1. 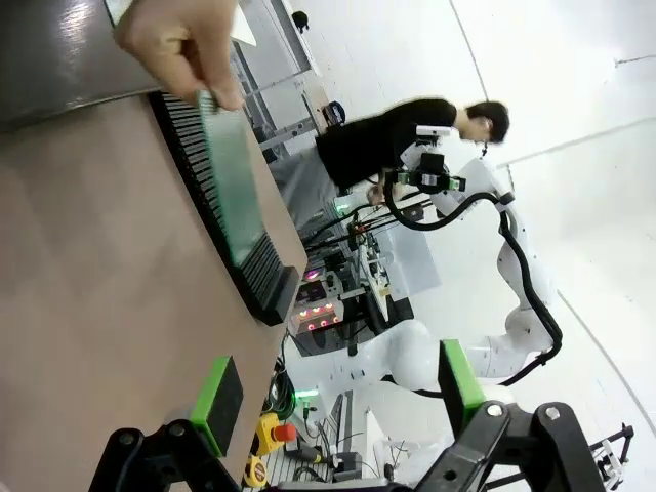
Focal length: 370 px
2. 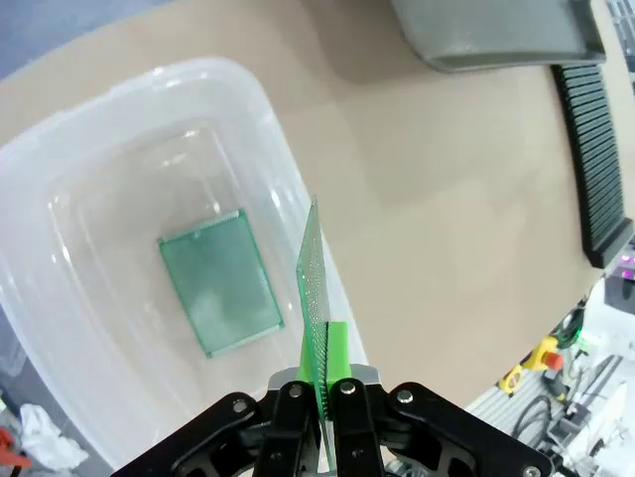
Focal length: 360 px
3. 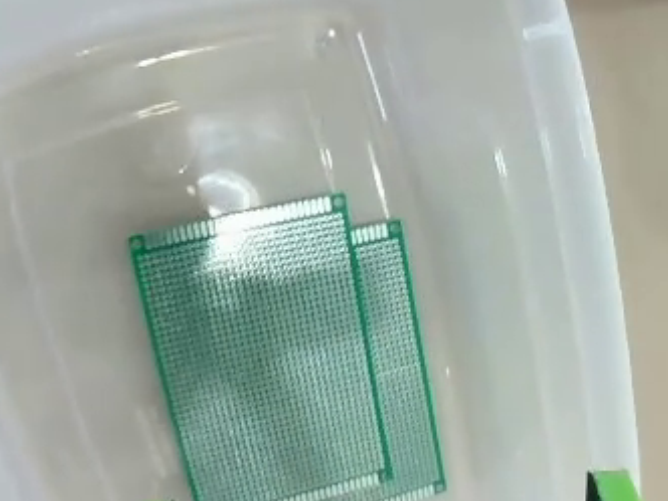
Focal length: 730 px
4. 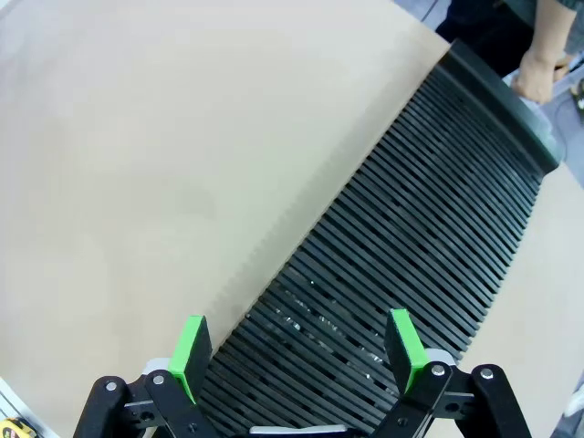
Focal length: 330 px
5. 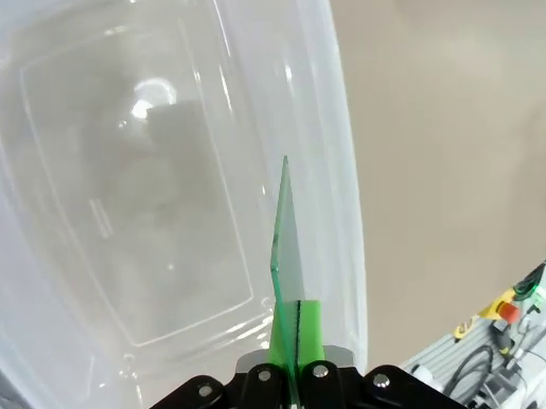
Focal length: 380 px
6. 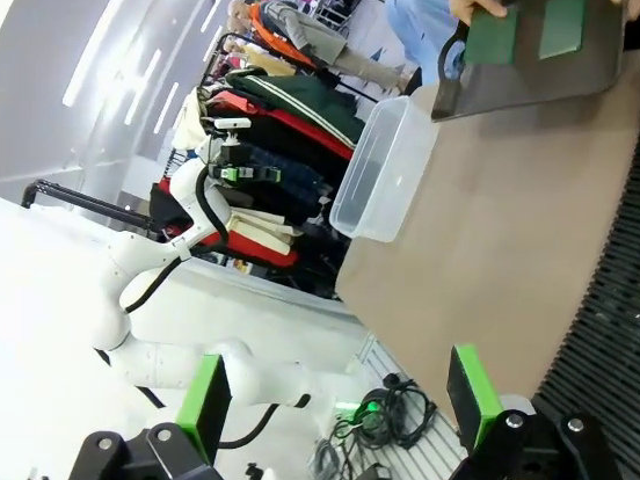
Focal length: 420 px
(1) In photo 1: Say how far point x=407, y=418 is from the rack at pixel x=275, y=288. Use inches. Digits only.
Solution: 123.9
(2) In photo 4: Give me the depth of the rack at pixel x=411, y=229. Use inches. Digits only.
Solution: 10.1
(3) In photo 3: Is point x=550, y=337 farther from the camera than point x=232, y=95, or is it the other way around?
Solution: point x=232, y=95
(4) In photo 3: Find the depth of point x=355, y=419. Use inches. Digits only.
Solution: 11.4
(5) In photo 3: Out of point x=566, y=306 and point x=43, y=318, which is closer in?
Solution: point x=566, y=306
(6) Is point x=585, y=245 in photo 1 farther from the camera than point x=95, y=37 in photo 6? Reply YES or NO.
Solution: YES
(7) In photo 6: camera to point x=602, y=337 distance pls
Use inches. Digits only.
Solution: 14.3
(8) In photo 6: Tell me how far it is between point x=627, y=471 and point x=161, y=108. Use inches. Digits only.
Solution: 215.9
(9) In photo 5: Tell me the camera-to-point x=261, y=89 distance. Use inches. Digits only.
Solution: 10.6
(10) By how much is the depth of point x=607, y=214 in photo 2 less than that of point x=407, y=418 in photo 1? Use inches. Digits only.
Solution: 109.3
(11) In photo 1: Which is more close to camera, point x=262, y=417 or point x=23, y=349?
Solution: point x=23, y=349
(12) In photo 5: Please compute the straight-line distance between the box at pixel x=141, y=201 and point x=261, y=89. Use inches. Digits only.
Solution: 4.6
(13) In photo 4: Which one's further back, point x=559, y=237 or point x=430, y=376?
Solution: point x=559, y=237
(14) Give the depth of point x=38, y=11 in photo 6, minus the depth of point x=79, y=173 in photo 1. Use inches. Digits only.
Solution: 50.5
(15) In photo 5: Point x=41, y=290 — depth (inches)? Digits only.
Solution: 9.8
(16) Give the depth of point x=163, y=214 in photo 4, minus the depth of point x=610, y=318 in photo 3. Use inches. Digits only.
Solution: 2.3
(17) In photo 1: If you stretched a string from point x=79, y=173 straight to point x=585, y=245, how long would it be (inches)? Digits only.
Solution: 209.2
